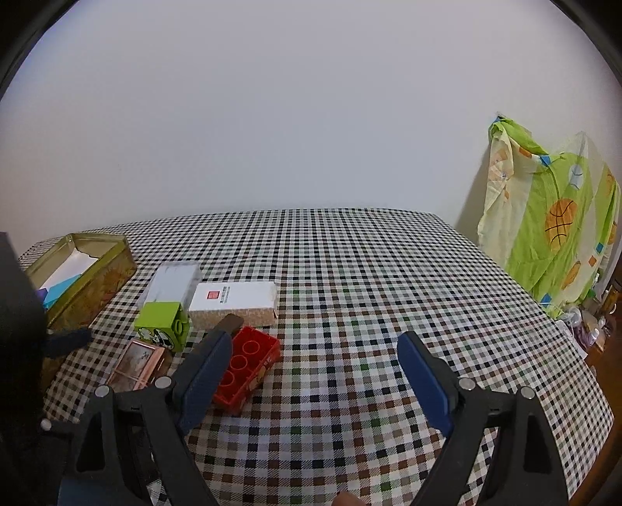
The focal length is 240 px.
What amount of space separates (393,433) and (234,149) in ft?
1.52

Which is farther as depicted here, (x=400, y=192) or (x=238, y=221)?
(x=400, y=192)

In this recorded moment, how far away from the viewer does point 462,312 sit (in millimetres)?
226

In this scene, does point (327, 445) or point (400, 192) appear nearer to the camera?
point (327, 445)

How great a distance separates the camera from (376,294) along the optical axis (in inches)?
9.89

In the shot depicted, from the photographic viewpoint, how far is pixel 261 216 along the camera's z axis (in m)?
0.43

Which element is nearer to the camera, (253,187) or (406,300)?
(406,300)

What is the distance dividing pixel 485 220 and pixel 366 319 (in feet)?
1.42

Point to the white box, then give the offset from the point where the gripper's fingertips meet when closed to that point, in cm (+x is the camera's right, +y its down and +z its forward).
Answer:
(233, 298), offset (-6.7, -1.2, 6.7)

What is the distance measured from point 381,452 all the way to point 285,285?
0.614 feet

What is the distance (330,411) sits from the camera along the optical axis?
14.1cm

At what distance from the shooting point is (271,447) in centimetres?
11.6

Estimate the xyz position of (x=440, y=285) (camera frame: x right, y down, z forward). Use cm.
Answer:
(16.0, 1.9, 26.8)

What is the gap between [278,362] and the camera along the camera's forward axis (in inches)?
6.84

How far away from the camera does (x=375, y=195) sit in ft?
1.54

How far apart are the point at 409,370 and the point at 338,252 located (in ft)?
0.79

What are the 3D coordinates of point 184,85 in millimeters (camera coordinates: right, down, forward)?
(-231, -336, 293)

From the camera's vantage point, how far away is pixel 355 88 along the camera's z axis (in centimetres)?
34.2
